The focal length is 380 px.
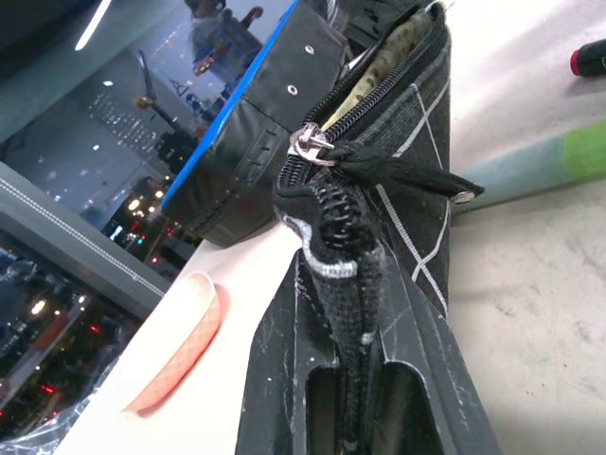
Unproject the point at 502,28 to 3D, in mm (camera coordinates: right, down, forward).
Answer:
(183, -182, 340)

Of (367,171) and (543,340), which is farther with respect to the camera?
(543,340)

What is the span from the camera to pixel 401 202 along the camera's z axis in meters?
0.110

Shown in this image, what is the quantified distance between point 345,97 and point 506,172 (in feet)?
0.394

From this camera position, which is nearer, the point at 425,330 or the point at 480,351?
the point at 425,330

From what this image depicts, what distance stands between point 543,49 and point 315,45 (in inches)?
12.42

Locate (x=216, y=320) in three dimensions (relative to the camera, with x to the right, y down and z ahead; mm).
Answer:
(-82, 90, 355)

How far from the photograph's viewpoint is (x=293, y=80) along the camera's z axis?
1.508 ft

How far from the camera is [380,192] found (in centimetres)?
10.3

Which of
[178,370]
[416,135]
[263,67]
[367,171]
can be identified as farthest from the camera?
[263,67]

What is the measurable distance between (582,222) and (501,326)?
56 mm

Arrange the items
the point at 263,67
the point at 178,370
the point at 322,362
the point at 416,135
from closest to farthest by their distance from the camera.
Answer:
1. the point at 322,362
2. the point at 416,135
3. the point at 178,370
4. the point at 263,67

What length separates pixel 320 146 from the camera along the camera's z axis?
0.297 feet

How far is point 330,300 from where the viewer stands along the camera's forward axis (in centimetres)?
6.3

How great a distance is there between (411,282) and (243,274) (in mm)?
346

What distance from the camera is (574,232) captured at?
15.5cm

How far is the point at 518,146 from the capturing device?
0.707ft

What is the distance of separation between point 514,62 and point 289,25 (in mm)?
316

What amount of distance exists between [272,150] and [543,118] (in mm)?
259

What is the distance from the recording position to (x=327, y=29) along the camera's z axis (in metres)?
0.539

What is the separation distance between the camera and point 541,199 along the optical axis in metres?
0.179

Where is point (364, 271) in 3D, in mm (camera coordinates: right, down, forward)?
(10, 8, 63)

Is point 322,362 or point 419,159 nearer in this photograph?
point 322,362
